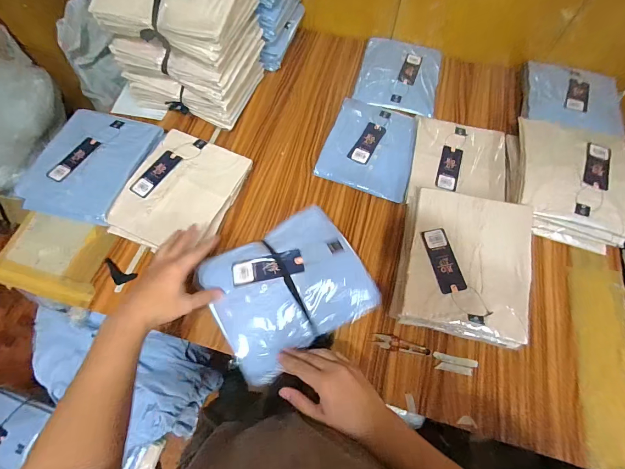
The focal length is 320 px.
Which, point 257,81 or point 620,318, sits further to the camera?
point 257,81

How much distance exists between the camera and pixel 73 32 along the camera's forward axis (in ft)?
3.957

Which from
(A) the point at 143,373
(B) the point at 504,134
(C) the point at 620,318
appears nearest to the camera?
(C) the point at 620,318

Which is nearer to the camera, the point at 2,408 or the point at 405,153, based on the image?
the point at 405,153

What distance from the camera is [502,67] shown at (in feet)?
2.783

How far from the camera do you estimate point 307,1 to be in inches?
33.52

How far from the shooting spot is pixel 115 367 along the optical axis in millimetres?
382

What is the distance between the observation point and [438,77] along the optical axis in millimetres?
825

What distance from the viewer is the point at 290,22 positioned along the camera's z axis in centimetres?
81.2

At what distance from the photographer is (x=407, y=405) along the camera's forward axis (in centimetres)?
53.4

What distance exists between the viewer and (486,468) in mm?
934

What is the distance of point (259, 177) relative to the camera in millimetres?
715

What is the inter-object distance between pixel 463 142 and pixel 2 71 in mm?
1491

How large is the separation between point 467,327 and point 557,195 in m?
0.323

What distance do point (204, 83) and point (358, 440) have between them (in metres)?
0.679

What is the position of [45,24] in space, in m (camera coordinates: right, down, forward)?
(-1.103, -0.865, 1.301)

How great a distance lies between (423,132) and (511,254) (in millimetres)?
334

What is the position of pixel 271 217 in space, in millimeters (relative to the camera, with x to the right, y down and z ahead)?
(-90, -37, 682)

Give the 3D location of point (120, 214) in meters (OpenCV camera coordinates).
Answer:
(-0.384, -0.040, 0.631)

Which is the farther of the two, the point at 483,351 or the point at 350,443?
the point at 483,351

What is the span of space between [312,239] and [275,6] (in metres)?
0.547

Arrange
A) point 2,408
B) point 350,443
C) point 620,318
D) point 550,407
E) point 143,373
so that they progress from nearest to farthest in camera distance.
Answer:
point 350,443, point 550,407, point 620,318, point 143,373, point 2,408

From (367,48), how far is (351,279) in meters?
0.672
